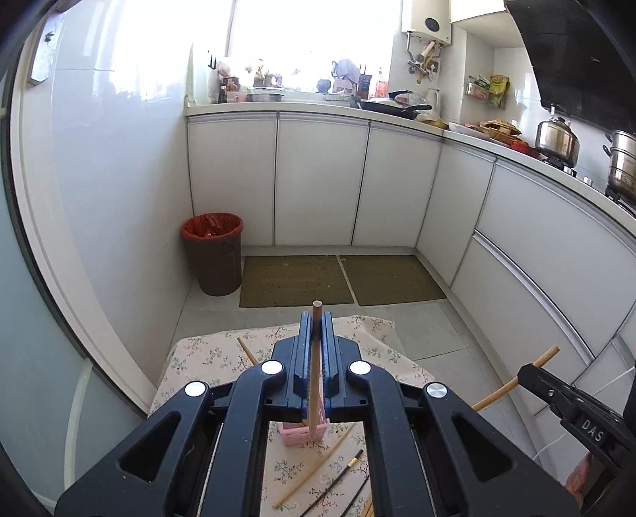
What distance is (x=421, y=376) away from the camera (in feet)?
1.569

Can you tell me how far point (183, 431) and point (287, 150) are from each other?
105.8cm

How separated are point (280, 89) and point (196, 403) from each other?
5.161ft

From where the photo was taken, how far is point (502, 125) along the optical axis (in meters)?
0.873

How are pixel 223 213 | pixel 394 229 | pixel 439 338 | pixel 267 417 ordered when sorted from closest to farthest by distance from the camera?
pixel 267 417, pixel 439 338, pixel 223 213, pixel 394 229

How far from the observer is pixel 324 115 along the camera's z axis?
902mm

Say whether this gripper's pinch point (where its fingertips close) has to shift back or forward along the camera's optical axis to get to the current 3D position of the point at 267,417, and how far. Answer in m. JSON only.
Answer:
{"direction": "back", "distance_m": 0.065}

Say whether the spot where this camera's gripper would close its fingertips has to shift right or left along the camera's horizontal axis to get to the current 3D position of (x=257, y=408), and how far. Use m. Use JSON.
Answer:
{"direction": "left", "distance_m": 0.017}

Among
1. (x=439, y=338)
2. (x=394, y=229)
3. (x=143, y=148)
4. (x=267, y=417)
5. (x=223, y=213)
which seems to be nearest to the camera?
(x=267, y=417)

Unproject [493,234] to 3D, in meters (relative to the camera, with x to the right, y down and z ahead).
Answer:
(0.675, -0.097, 0.763)

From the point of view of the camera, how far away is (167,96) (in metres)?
0.587

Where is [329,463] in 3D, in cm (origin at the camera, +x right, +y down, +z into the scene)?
(2.0, 34.9, 31.5)

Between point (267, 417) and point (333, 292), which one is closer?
point (267, 417)

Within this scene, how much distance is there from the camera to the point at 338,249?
1320 mm

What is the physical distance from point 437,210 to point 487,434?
1.262 m

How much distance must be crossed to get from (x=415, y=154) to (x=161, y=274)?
1.205 meters

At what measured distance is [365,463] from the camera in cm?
31.4

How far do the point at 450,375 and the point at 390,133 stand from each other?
1046 mm

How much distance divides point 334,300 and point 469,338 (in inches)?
25.41

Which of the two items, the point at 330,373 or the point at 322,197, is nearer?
the point at 330,373

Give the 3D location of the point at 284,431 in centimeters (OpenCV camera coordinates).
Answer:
(-4.8, 24.2, 28.4)

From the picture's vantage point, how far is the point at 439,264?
3.742 feet

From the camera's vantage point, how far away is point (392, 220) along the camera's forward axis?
124.0cm

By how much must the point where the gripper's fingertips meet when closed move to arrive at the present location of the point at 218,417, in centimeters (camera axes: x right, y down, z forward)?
(-3.2, 1.5, -6.9)

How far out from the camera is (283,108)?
85.2 centimetres

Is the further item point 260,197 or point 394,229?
point 394,229

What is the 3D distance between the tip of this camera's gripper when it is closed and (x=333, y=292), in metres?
0.980
